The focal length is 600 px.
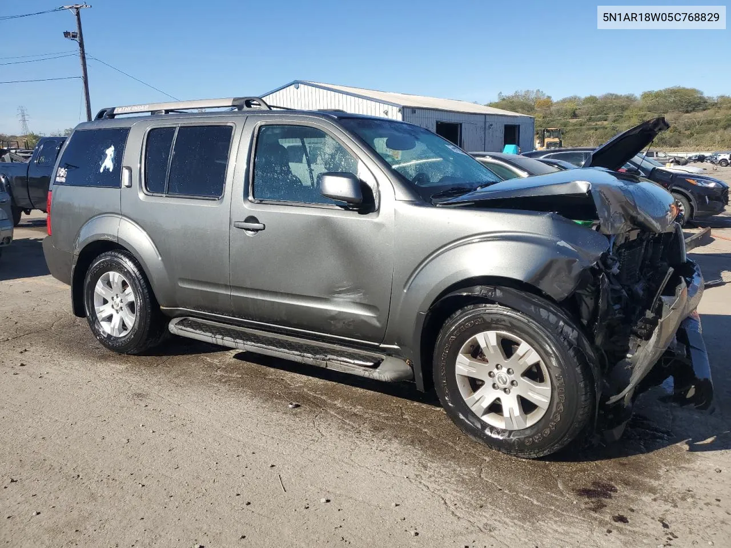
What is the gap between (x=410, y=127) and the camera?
15.4 feet

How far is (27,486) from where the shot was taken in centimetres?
306

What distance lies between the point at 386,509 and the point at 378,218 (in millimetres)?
1652

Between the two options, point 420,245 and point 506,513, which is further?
point 420,245

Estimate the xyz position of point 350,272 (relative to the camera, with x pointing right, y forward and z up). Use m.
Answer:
(-0.09, 3.75, 0.01)

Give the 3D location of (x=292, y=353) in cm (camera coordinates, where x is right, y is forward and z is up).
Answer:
(-48, 399, -53)

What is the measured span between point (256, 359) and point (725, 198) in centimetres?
1186

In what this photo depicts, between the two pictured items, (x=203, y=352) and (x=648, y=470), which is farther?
(x=203, y=352)

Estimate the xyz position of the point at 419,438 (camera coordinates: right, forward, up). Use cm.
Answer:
(32, 357, -98)

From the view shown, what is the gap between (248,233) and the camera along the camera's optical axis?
414 cm

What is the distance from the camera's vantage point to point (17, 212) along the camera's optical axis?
13.3m

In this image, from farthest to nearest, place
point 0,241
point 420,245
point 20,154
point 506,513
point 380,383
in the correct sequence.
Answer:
1. point 20,154
2. point 0,241
3. point 380,383
4. point 420,245
5. point 506,513

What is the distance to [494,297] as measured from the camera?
3.22m

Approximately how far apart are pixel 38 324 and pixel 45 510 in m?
3.70

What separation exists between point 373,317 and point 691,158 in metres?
52.6

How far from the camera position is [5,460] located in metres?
3.33

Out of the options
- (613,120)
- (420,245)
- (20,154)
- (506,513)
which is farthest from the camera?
(613,120)

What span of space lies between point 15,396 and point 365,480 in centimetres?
272

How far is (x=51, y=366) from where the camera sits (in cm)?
484

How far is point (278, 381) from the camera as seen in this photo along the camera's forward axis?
14.7ft

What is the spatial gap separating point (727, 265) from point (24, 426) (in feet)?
28.6

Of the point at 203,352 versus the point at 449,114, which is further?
the point at 449,114

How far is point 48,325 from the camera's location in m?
6.00
